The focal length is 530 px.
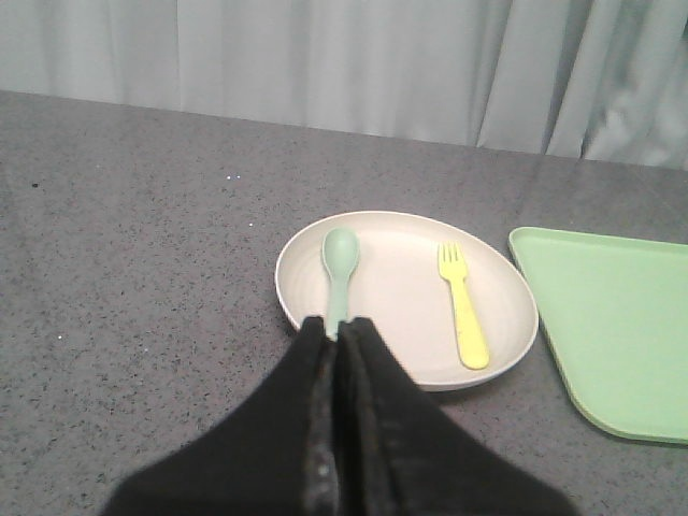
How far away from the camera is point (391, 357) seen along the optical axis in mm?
100

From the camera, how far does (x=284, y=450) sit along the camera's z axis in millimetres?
67

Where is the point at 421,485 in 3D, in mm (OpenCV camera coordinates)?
(9, 29, 62)

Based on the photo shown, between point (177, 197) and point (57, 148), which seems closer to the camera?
point (177, 197)

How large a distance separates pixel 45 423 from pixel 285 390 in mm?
325

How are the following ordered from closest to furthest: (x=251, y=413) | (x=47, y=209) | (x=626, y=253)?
1. (x=251, y=413)
2. (x=47, y=209)
3. (x=626, y=253)

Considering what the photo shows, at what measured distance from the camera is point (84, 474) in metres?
0.314

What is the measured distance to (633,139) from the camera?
2.588 feet

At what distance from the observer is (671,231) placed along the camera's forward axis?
646 mm

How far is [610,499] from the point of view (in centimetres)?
34.0

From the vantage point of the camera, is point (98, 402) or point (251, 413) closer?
point (251, 413)

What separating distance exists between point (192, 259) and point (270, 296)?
8.6 centimetres

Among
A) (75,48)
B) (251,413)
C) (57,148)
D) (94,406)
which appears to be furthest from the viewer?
(75,48)

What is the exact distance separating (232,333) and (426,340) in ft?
0.519

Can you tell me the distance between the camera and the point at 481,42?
0.713m

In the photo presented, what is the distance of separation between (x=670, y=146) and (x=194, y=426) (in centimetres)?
78.4

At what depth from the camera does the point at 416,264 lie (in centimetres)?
51.8

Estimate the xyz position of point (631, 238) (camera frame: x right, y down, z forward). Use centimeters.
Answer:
(33.4, 0.5, 61.9)

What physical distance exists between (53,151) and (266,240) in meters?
0.303

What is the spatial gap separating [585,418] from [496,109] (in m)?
0.487

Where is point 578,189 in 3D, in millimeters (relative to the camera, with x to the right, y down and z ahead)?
(315, -60, 714)

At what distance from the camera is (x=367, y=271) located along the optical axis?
501 mm
